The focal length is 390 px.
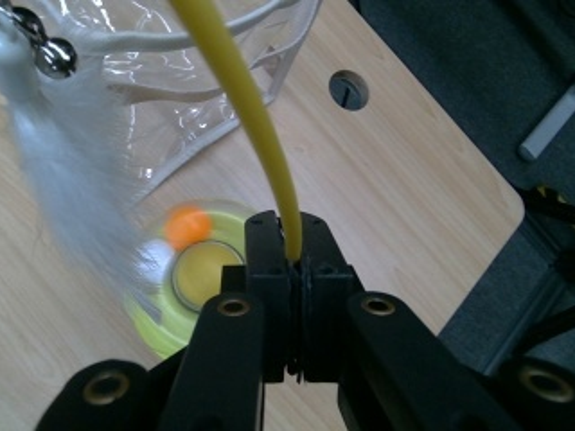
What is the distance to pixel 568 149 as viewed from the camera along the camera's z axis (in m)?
1.495

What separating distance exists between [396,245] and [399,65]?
0.215 m

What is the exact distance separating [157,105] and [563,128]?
1615mm

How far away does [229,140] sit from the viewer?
0.382 m

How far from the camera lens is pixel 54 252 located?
0.311 meters

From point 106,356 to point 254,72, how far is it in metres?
0.305

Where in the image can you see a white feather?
(63, 171)

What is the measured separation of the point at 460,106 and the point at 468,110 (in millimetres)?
30

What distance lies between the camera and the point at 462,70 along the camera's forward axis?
1409 mm

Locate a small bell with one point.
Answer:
(54, 54)

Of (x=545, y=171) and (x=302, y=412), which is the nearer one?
(x=302, y=412)

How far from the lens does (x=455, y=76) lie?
1.395 meters

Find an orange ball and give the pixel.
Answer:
(189, 223)

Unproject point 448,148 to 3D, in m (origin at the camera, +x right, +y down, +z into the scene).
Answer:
(0.185, -0.078, 0.472)

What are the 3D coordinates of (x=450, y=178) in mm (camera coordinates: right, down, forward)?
(184, -42, 464)

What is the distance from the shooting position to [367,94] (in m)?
0.452

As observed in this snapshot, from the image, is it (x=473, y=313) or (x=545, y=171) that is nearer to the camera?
(x=473, y=313)

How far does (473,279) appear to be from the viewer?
1.462ft

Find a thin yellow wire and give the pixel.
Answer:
(238, 92)

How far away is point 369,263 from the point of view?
40.6 centimetres

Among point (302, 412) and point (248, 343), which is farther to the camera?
point (302, 412)
